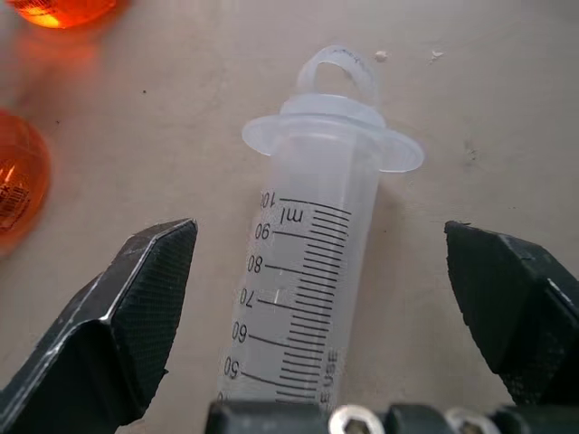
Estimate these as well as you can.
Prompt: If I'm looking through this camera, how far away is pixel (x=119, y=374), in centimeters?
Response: 6.1

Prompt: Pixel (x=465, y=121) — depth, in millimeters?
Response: 135

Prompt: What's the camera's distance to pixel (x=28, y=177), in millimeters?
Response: 148

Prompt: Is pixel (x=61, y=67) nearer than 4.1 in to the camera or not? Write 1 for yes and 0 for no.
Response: 0

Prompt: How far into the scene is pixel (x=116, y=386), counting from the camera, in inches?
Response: 2.4

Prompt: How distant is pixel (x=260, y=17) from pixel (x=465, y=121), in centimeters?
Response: 10.4

